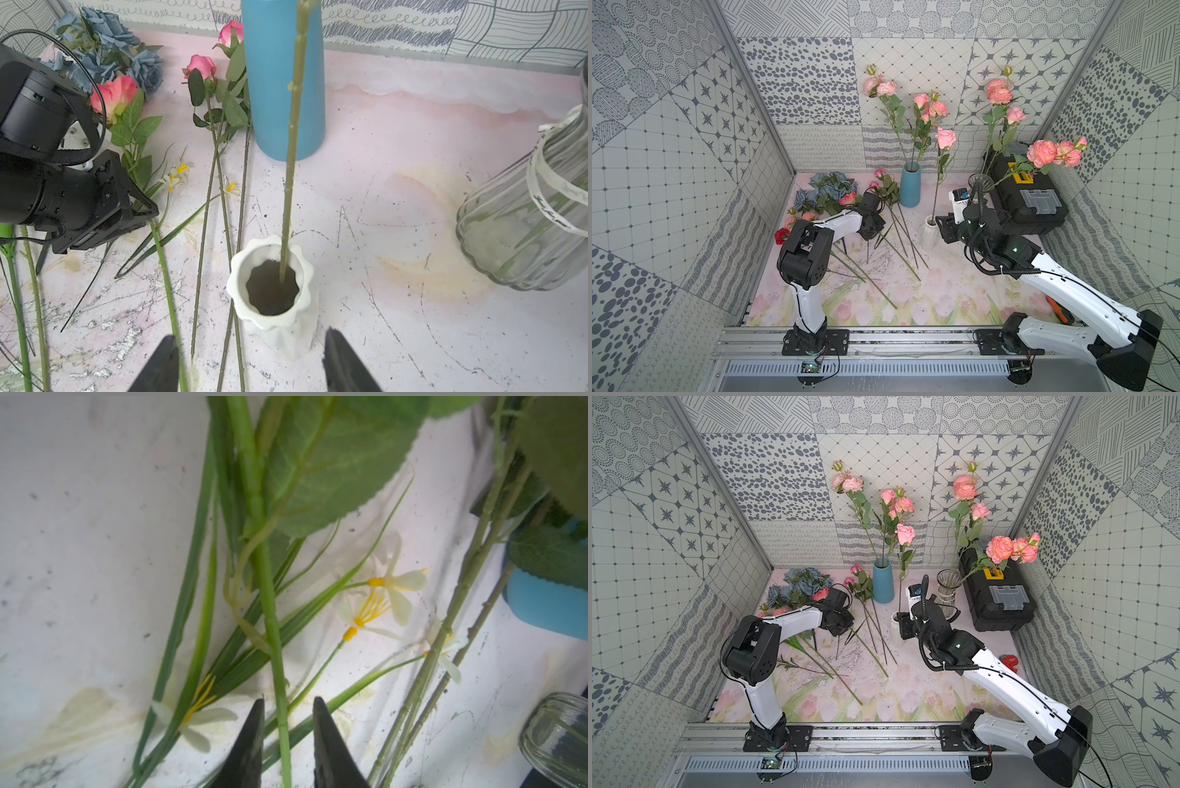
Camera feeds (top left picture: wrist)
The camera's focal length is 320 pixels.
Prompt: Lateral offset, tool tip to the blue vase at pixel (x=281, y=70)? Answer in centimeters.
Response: Right by 3.2 cm.

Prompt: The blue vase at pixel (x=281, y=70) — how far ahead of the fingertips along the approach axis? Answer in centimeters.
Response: 26.2 cm.

